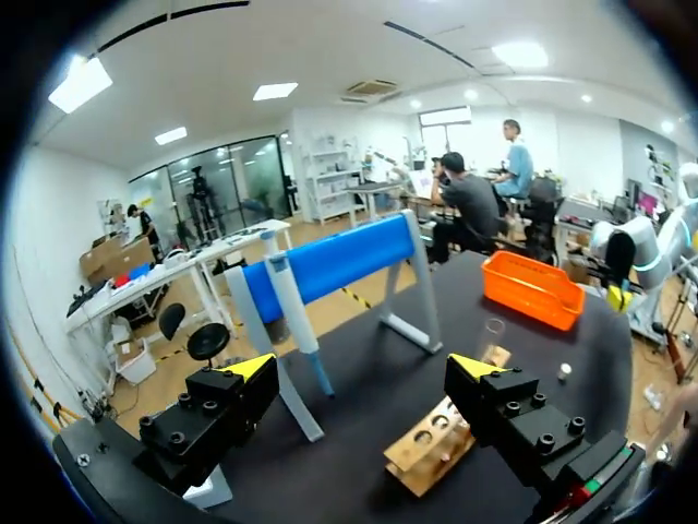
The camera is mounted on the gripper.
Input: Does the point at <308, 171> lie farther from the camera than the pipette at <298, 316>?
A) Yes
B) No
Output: A) Yes
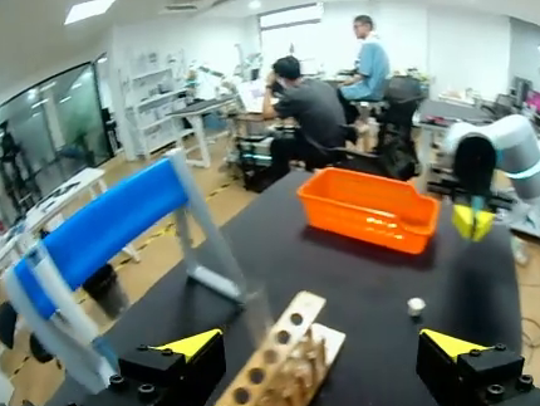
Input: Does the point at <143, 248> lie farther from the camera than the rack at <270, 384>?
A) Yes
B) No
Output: A) Yes
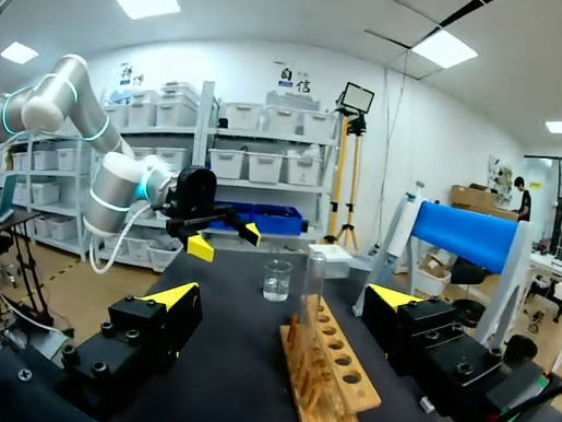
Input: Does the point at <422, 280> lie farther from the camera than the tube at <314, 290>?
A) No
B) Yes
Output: B) Yes
